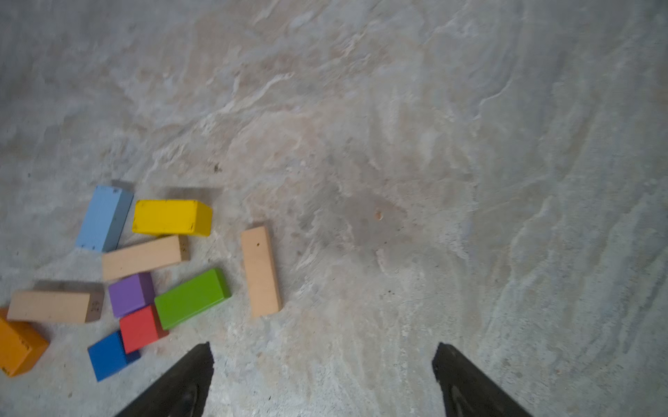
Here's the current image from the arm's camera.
Compared to 0.4 inches, is the tan block at column 156, row 254 wider?
a) No
b) Yes

b

In the real world, how wide is the green block at column 198, row 294?
a) 1 inch
b) 2 inches

a

How wide is the yellow block at column 161, row 216 where the fingers would close on it?
a) 1 inch
b) 2 inches

a

